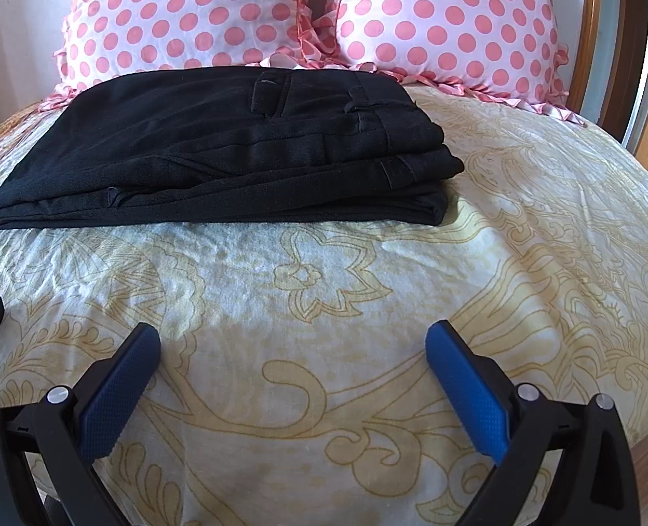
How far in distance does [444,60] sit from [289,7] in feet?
0.748

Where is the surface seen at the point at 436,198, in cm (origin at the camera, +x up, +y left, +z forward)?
(3.3, -6.0, 16.1)

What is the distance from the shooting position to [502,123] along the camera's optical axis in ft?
0.993

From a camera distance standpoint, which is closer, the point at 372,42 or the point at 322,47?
the point at 372,42

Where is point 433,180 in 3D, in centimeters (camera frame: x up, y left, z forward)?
(4.3, -5.9, 16.1)

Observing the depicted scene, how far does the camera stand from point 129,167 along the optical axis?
0.135m

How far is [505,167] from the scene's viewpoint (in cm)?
22.0

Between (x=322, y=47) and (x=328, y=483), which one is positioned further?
(x=322, y=47)

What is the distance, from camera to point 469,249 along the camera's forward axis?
0.487ft

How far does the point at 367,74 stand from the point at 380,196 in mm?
162

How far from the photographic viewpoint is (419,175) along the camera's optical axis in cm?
15.3

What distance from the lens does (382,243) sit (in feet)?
0.491

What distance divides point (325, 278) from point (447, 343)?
5.8 centimetres

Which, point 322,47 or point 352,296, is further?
point 322,47

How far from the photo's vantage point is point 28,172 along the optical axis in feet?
0.501

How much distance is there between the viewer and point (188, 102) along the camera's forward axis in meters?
0.206

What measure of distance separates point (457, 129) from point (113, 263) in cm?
29.3

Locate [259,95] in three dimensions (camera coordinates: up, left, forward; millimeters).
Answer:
(120, 45, 203)

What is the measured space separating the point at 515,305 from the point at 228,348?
0.379 feet

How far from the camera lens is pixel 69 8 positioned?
32.1 cm

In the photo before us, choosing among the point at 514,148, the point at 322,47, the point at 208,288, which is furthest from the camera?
the point at 322,47

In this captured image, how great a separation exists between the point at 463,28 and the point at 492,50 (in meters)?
0.053

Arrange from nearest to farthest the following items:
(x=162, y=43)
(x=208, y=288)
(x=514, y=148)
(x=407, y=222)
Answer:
(x=208, y=288) → (x=407, y=222) → (x=514, y=148) → (x=162, y=43)
